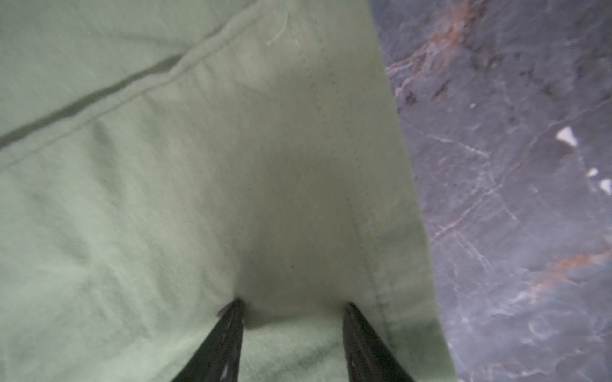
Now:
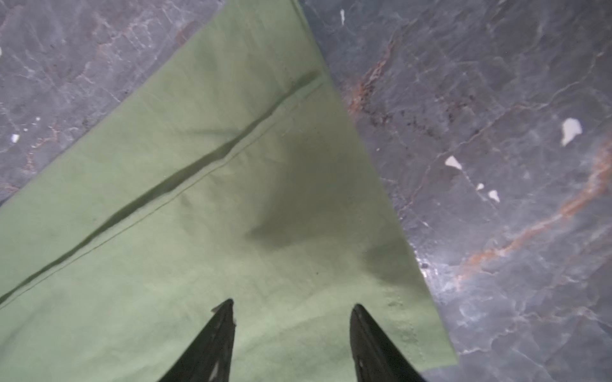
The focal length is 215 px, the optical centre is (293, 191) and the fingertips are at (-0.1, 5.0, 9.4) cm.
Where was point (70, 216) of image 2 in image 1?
out of view
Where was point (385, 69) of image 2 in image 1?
out of view
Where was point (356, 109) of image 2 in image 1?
[454, 40]
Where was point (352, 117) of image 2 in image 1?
[446, 52]
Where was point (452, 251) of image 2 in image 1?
[538, 253]
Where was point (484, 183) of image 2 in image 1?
[599, 168]
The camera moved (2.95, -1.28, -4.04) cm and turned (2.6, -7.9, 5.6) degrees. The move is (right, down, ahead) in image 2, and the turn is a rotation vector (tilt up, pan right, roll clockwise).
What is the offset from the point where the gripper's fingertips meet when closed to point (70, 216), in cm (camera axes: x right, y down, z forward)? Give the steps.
In image 1: out of view, so can't triangulate
Estimated depth ≈ 14.5 cm
Right of the camera = (x - centre x) * depth / focal length = (70 - 293) * 14.5 / 215 = -15.0 cm
Down from the camera = (y - centre y) * depth / focal length = (216 - 191) * 14.5 / 215 = 1.7 cm
Offset = (right, down, depth) - fingertips = (-15.0, 1.7, 14.5) - (-0.1, 5.0, 9.4) = (-14.9, -3.3, 5.1) cm
Is that point where the fingertips would close? no
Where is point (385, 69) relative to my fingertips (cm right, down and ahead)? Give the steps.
In image 1: out of view, so can't triangulate
Estimated depth ≈ 10.5 cm
Right of the camera ≈ 4.5 cm
Down from the camera ≈ -5.6 cm
Offset = (right, down, depth) - fingertips = (4.5, -5.6, 10.5) - (-0.1, 5.0, 9.4) = (4.6, -10.6, 1.1) cm
Is that point where the fingertips would close? no
